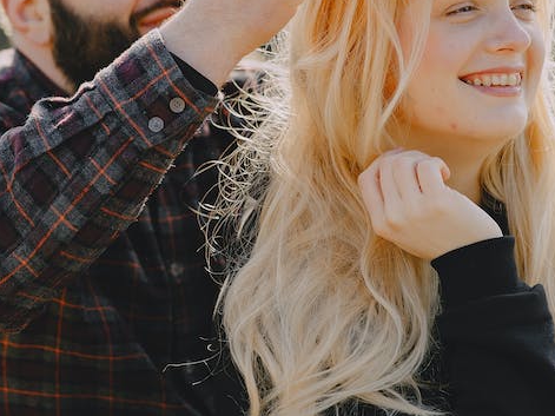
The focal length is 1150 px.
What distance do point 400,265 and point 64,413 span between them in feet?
2.23

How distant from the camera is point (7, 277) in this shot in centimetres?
177

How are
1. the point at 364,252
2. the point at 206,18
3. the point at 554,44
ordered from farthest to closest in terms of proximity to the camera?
the point at 554,44 > the point at 364,252 > the point at 206,18

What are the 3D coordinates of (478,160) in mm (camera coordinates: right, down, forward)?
(365, -85, 2065)

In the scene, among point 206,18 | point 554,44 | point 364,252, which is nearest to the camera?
point 206,18

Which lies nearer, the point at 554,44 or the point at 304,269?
the point at 304,269

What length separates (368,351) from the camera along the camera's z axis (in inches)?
75.0

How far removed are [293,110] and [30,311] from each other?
61cm

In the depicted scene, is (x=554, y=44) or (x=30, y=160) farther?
(x=554, y=44)

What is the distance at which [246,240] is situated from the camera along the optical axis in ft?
7.04

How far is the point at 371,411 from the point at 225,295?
1.25ft

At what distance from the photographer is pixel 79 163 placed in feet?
5.70

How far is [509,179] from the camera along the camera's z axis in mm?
2153

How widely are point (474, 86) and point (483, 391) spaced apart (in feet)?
1.67

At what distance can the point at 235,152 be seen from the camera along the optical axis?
7.37ft

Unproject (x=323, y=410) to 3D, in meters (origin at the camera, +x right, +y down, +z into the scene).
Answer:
(0.08, 0.33, 1.88)

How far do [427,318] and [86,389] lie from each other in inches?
25.5

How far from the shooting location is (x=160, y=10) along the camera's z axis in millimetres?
2434

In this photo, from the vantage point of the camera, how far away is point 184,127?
1703mm

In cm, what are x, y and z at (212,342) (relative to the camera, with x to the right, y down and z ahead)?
(-12, 25, 212)

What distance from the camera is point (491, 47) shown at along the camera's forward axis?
1.90 meters

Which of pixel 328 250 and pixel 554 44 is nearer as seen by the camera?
pixel 328 250

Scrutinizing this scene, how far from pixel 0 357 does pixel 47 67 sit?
2.18 feet
